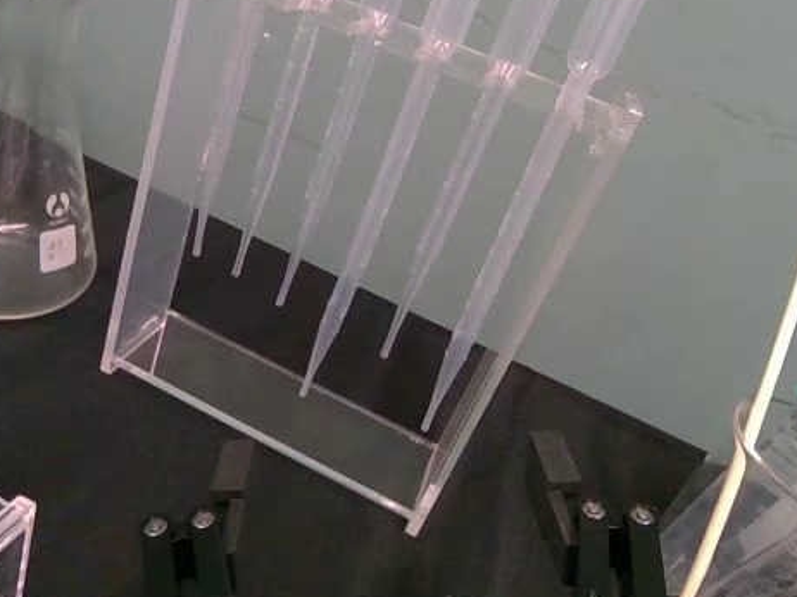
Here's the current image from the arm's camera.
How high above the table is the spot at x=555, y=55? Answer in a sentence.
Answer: It's 14.4 centimeters up.
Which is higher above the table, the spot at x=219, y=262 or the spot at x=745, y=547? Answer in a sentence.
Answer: It's the spot at x=745, y=547.
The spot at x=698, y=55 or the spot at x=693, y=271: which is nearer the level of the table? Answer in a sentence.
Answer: The spot at x=693, y=271 is lower.
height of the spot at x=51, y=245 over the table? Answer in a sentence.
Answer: Its height is 4.1 centimeters.
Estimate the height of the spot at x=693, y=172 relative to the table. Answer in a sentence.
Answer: It's 9.7 centimeters up.
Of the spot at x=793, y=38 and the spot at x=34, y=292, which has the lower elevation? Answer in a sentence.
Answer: The spot at x=34, y=292 is lower.
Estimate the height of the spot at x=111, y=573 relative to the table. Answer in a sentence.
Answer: Its height is 0.0 centimeters.
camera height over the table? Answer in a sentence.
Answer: It's 22.3 centimeters up.
